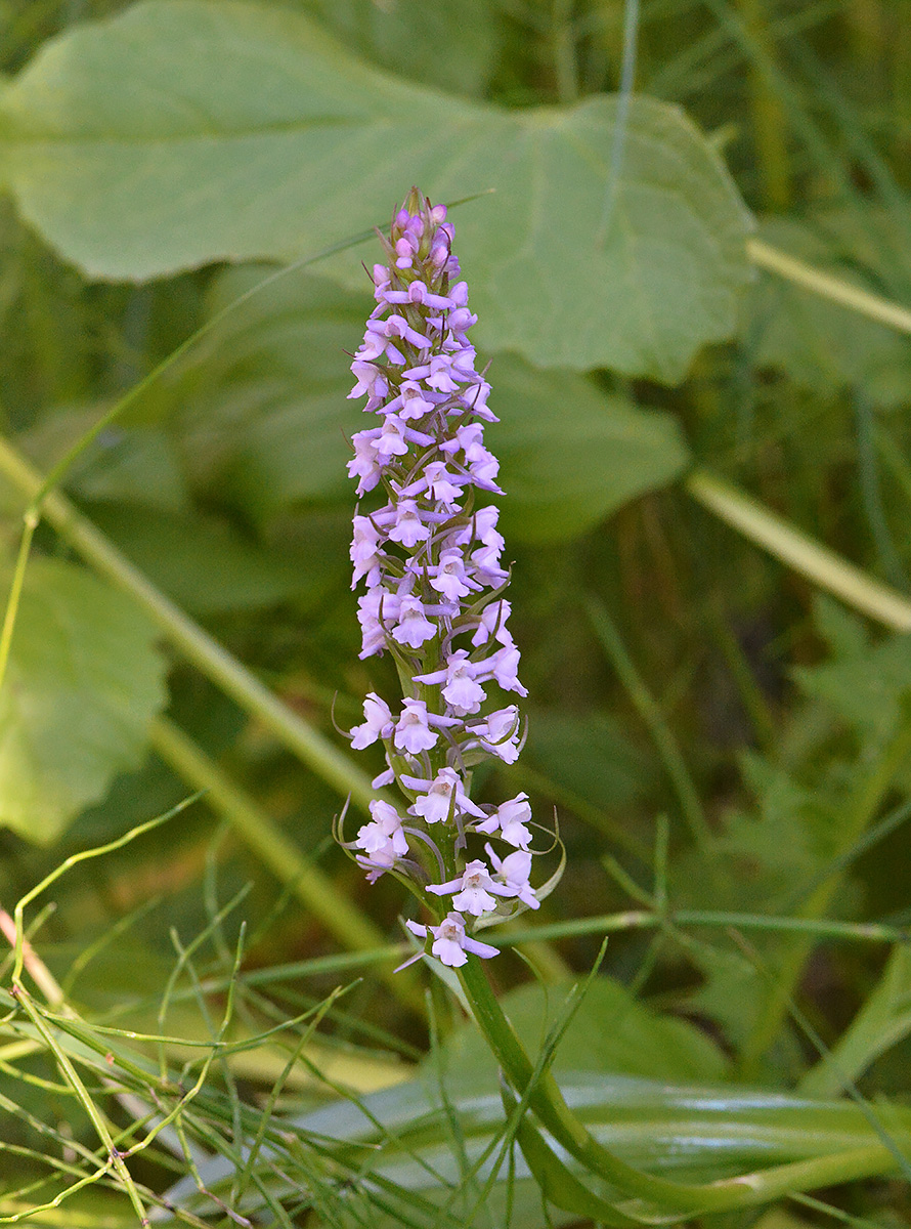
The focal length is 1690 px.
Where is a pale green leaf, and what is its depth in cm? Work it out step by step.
Pixel: (595, 1036)
Endpoints: (457, 1033), (712, 1041)
Size in pixels = √((712 − 457)² + (1041 − 1033)²) = 255 px
Physical size ≈ 4.1 cm
Distance from the camera = focal length × physical size ÷ size in pixels = 1690 × 4.1 ÷ 255 = 27.2 cm
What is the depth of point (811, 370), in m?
0.342
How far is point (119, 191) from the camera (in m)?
0.302
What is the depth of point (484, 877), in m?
0.176
